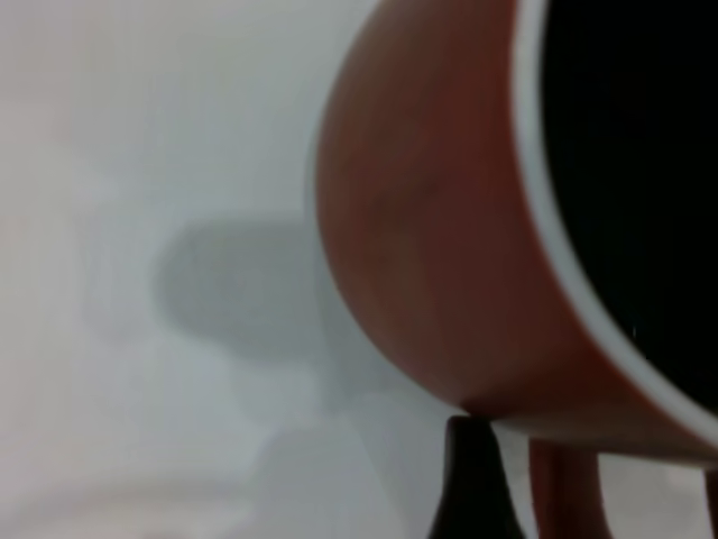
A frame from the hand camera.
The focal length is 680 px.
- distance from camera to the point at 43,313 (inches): 6
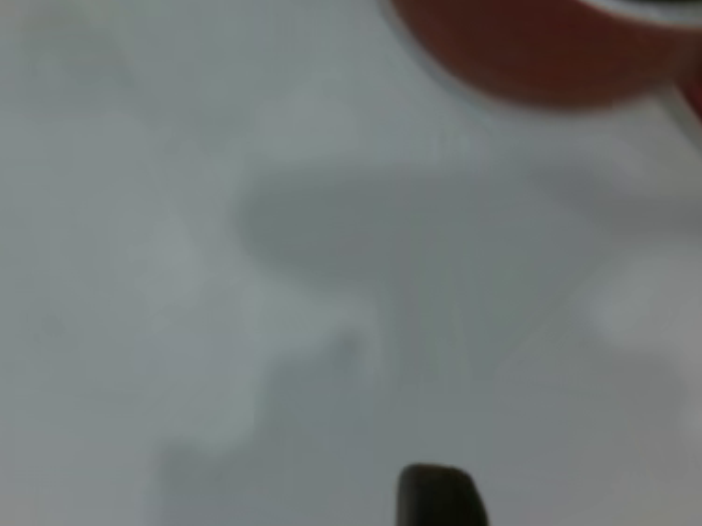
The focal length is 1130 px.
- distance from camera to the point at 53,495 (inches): 11
